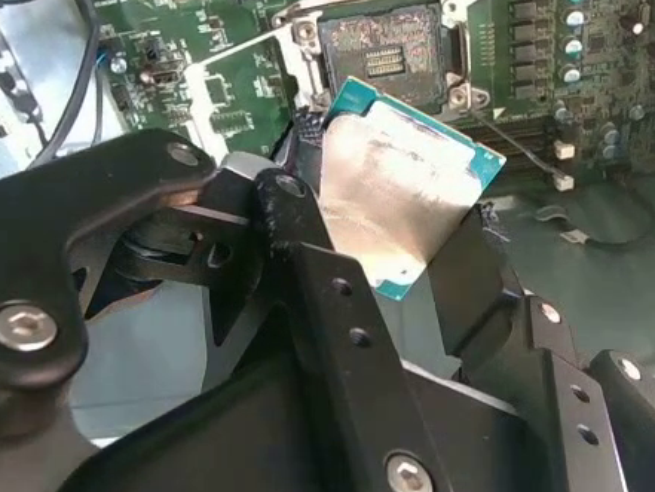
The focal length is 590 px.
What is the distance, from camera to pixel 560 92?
0.977ft

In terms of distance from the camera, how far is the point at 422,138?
13.7cm

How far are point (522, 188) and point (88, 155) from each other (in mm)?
284

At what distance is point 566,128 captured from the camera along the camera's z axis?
0.30 meters

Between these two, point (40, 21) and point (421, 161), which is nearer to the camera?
point (421, 161)

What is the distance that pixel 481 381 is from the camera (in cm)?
11.0

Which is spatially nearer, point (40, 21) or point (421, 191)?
point (421, 191)

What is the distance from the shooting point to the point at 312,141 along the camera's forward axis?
0.13 meters

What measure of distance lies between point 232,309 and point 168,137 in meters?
0.03

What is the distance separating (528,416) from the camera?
8.9cm

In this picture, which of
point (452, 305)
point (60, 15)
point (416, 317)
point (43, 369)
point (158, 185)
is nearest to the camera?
point (43, 369)

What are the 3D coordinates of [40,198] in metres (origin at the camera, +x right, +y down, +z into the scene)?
(-0.038, -0.006, 0.080)

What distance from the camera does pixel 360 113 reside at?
0.445 feet

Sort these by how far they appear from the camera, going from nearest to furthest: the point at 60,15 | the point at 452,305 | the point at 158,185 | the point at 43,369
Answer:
the point at 43,369
the point at 158,185
the point at 452,305
the point at 60,15

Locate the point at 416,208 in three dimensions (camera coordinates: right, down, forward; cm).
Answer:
(2.2, -0.9, 14.7)

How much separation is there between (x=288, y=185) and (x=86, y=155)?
1.49 inches

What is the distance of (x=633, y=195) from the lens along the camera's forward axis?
0.31m

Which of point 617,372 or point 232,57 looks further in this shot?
point 232,57

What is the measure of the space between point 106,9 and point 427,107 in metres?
0.17

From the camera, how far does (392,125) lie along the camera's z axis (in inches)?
5.35

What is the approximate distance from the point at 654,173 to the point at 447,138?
236 millimetres

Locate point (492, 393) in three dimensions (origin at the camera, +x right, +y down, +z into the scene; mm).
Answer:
(29, 26, 104)

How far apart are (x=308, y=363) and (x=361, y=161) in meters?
0.07
